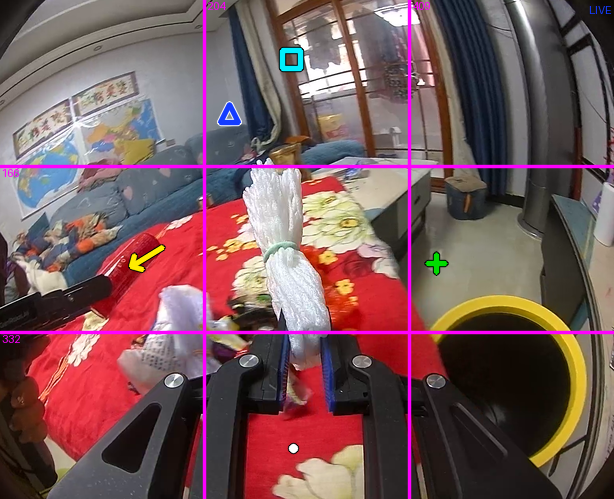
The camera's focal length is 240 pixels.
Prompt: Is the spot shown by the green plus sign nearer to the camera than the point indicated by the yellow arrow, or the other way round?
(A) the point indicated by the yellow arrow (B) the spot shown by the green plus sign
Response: (A)

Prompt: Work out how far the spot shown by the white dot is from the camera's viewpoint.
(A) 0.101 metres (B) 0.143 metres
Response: (B)

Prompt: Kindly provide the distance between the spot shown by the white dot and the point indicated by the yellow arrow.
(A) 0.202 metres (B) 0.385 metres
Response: (A)

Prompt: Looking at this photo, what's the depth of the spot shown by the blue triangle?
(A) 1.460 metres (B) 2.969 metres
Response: (B)

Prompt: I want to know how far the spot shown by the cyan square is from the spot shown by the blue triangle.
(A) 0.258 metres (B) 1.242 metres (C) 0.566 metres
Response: (B)

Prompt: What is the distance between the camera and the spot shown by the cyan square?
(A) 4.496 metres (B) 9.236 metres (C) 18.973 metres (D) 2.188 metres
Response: (D)

